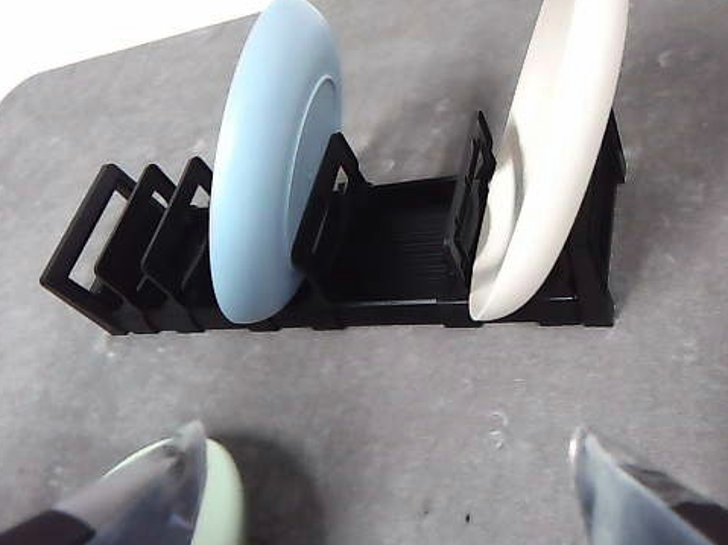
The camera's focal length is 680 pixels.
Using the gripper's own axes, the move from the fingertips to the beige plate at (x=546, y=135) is 0.06 m right, 0.04 m up and 0.16 m forward.
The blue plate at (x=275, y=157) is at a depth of 0.34 m.
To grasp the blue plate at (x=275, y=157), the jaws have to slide left.
